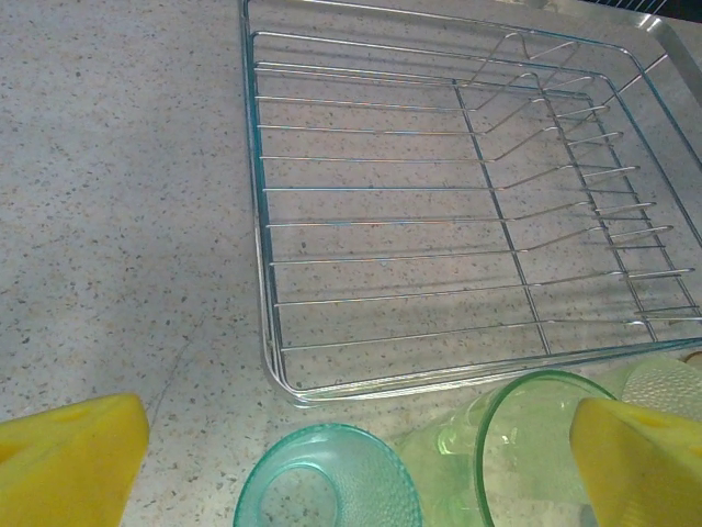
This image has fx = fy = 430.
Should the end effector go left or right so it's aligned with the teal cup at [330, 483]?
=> Left
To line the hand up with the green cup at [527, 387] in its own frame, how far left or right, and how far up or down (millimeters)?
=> Right: 71mm; down: 54mm
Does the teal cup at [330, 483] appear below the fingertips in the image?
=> Yes
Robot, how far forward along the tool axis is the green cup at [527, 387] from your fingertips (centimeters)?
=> About 6.8cm
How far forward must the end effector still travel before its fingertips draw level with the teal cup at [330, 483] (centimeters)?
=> About 10.1cm
